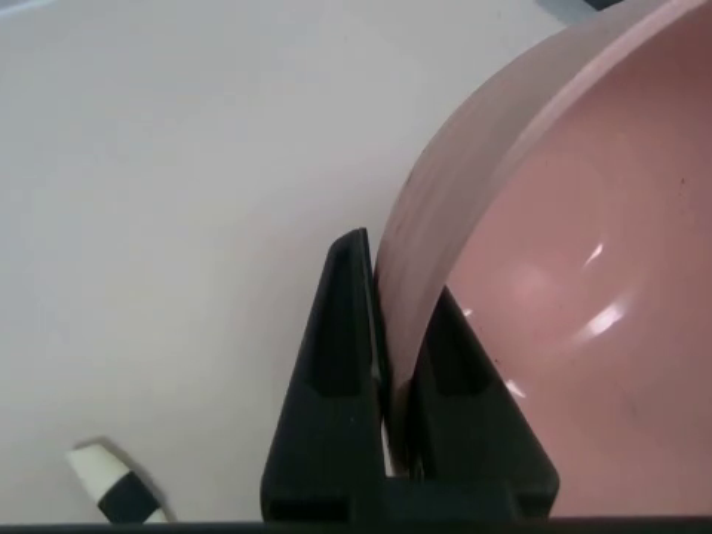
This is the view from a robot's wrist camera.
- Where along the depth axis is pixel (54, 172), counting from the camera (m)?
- 0.286 metres.
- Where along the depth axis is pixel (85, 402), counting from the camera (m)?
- 0.237 metres.
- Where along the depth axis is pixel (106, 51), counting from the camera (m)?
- 0.334 metres.
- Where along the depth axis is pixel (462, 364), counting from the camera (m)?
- 0.082 metres.
